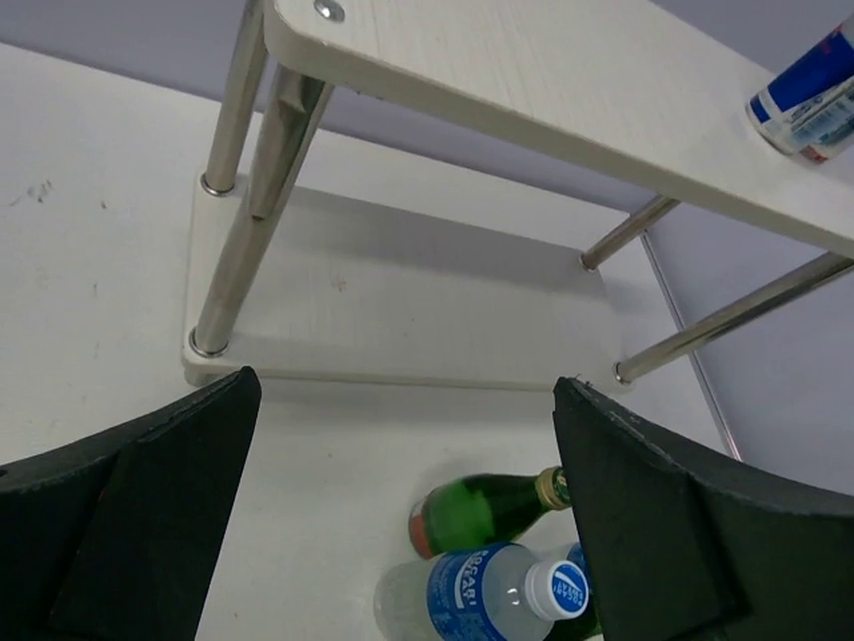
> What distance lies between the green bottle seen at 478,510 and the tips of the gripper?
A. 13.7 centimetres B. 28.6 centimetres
B
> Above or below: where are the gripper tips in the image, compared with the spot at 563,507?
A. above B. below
A
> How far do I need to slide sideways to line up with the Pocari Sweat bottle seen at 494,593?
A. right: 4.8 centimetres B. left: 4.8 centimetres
A
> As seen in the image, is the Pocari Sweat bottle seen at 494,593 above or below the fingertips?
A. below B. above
A
